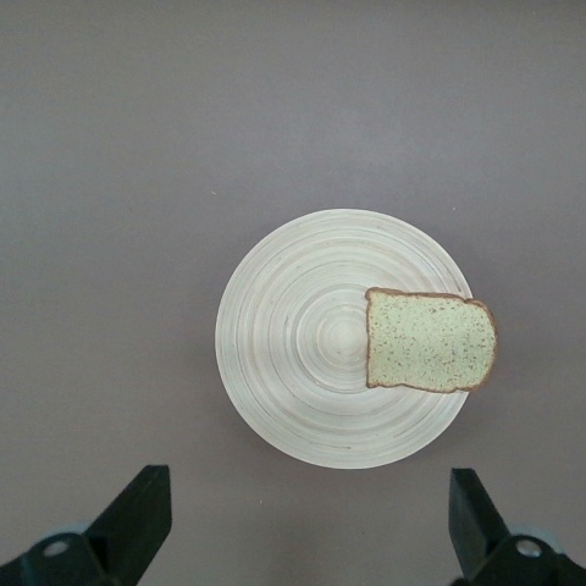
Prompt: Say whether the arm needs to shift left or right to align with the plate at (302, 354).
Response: left

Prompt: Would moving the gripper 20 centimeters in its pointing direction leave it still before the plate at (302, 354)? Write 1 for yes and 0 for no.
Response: 1

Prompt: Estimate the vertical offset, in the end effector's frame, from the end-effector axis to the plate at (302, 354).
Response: down: 4.0 centimeters

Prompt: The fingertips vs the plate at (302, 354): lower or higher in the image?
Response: lower

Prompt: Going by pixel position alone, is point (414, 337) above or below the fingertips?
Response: above

